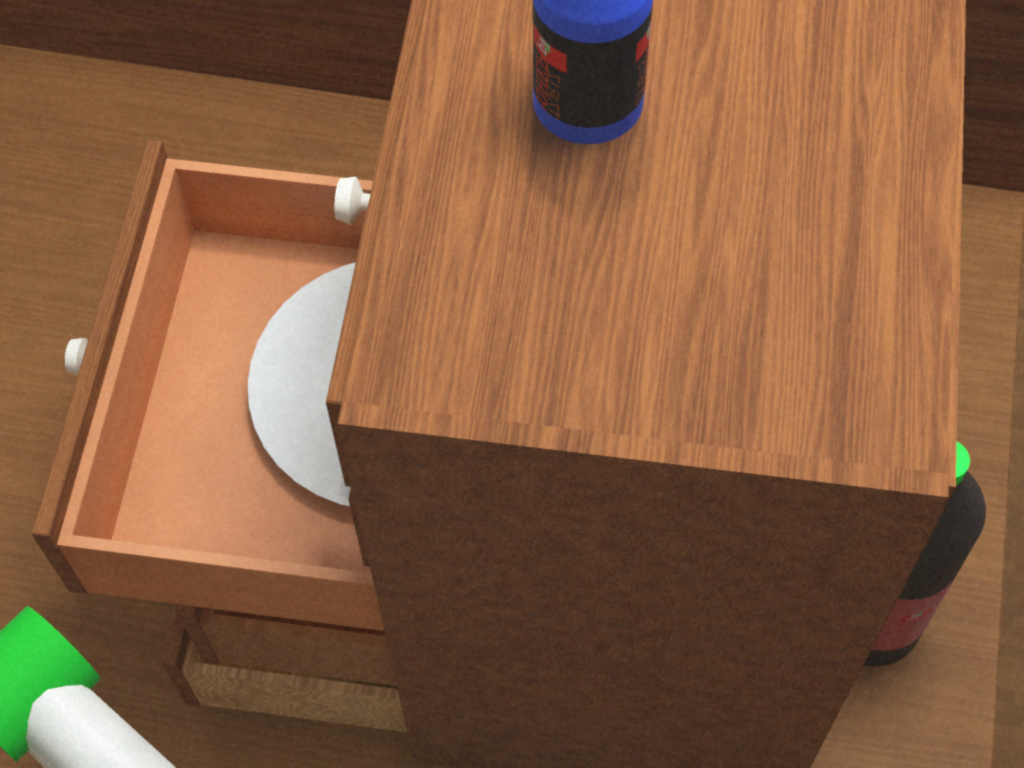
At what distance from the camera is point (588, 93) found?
0.90m

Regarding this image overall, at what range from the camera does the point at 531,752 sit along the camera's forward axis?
132.9 centimetres

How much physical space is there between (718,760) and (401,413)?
0.54 metres

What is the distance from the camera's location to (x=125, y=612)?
1.47 m

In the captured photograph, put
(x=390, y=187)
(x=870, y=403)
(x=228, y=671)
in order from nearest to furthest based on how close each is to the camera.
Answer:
1. (x=870, y=403)
2. (x=390, y=187)
3. (x=228, y=671)

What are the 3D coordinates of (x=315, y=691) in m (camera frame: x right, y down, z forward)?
(-0.153, 0.239, 1.339)

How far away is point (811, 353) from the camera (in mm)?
876

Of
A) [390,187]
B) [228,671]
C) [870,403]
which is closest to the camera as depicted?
[870,403]

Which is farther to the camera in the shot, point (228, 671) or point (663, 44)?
point (228, 671)

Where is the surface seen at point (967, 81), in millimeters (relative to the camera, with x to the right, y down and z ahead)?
(406, -270, 1533)

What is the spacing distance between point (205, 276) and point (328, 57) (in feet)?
1.40

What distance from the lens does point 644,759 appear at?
1303 mm

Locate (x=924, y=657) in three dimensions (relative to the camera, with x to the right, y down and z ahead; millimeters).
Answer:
(346, 229, 1441)

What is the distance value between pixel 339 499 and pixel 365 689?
0.19 meters

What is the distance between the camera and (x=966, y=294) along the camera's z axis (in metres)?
1.61

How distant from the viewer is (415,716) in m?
1.29

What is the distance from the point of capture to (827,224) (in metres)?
0.91

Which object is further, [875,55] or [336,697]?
[336,697]

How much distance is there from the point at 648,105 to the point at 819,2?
0.12 meters

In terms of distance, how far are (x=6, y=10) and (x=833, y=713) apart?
3.555 ft

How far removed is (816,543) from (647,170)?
0.719 ft

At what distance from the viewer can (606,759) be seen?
1318 millimetres

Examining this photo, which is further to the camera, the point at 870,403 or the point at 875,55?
the point at 875,55
